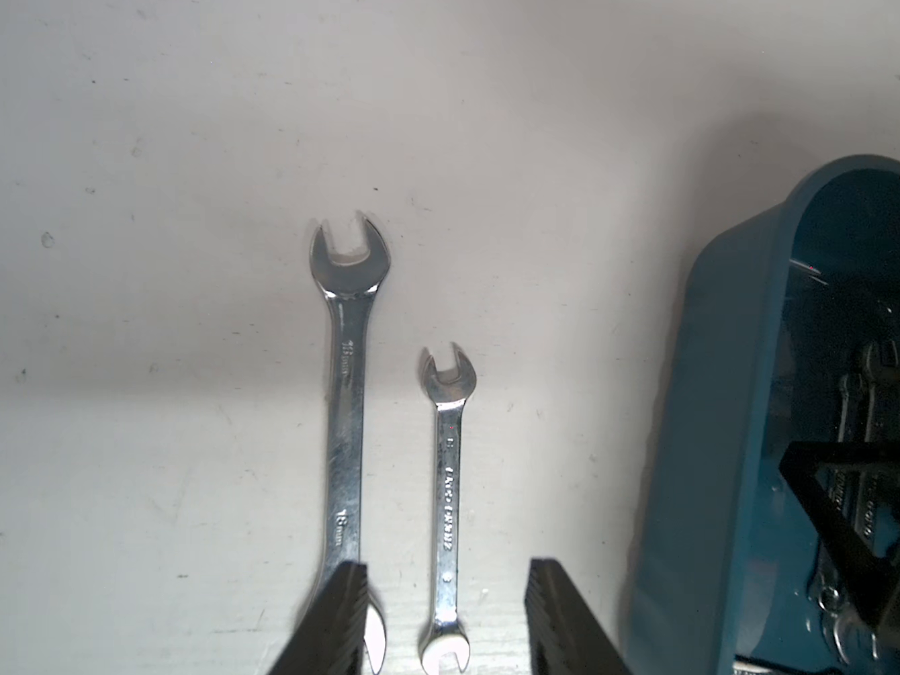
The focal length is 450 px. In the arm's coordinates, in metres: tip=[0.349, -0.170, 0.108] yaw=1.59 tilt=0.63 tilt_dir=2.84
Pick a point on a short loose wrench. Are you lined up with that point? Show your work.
Short loose wrench: at (448, 485)
Spot straight below the gripper: (401, 483)
Gap right in the picture: about 0.020 m
Gap up in the picture: about -0.001 m
Picture right, in the arm's axes = (cos(yaw), sin(yaw)) = (cos(1.59), sin(1.59)) = (-0.019, 1.000)
Picture up, in the arm's axes = (-sin(yaw), cos(yaw)) = (-1.000, -0.019)
Move = gap right * picture right + gap up * picture up = 0.020 * (-0.019, 1.000) + (-0.001) * (-1.000, -0.019) = (0.001, 0.020) m
New position = tip + move = (0.349, -0.170) + (0.001, 0.020) = (0.350, -0.150) m
Distance to move = sqrt(0.001^2 + 0.020^2) = 0.02002 m
Lined up (within 0.02 m)? 0.02002 >= 0.02, so no
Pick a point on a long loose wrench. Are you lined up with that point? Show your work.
Long loose wrench: at (345, 416)
Spot straight below the gripper: (401, 483)
Gap right in the picture: about -0.023 m
Gap up in the picture: about 0.026 m
Picture right, in the arm's axes = (cos(yaw), sin(yaw)) = (cos(1.59), sin(1.59)) = (-0.019, 1.000)
Picture up, in the arm's axes = (-sin(yaw), cos(yaw)) = (-1.000, -0.019)
Move = gap right * picture right + gap up * picture up = -0.023 * (-0.019, 1.000) + 0.026 * (-1.000, -0.019) = (-0.026, -0.023) m
New position = tip + move = (0.349, -0.170) + (-0.026, -0.023) = (0.323, -0.193) m
Distance to move = sqrt((-0.026)^2 + (-0.023)^2) = 0.035 m
Lined up (within 0.02 m)? 0.035 >= 0.02, so no
